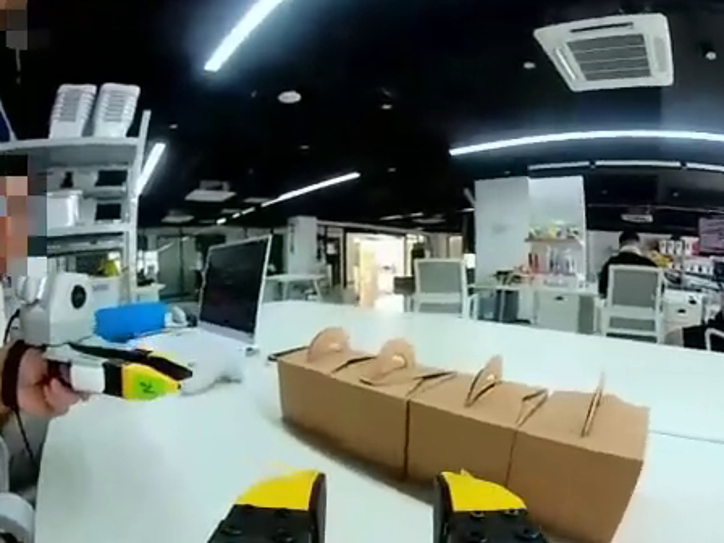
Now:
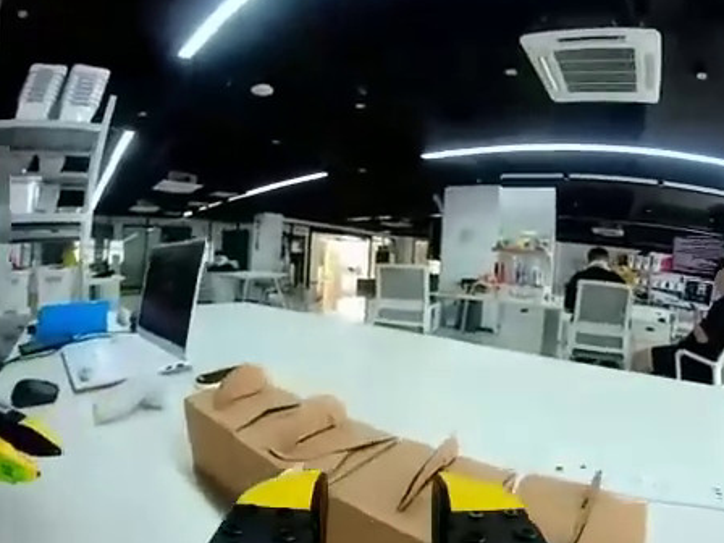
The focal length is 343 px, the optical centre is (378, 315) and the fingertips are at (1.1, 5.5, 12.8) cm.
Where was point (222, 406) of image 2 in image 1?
[313, 359]
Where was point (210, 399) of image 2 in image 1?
[301, 357]
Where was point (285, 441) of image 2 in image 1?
[372, 374]
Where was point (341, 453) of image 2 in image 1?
[417, 379]
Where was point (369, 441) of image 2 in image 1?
[436, 373]
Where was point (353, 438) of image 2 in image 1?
[424, 371]
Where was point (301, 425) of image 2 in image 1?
[384, 363]
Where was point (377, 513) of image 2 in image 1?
[450, 409]
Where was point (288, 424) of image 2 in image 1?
[369, 366]
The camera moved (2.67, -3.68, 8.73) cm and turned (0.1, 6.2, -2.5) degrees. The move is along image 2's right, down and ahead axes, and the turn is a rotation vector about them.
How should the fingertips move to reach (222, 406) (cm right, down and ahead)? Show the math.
Match in image 1: (313, 359)
Lens distortion: too large to triangulate
Estimated depth ≈ 28.3 cm
Right of the camera ≈ -14.3 cm
Down from the camera ≈ 8.3 cm
From the fingertips = (right, down, depth) - fingertips = (-14.3, 8.3, 28.3) - (1.1, 5.5, 12.8) = (-15.4, 2.8, 15.5) cm
If I closed now, would that point be between the fingertips? no
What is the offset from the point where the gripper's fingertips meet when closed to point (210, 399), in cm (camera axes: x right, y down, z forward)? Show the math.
Match in image 1: (301, 357)
Lens distortion: too large to triangulate
Estimated depth ≈ 29.9 cm
Right of the camera ≈ -16.4 cm
Down from the camera ≈ 8.2 cm
From the fingertips = (right, down, depth) - fingertips = (-16.4, 8.2, 29.9) - (1.1, 5.5, 12.8) = (-17.5, 2.7, 17.1) cm
If I closed now, would that point be between the fingertips? no
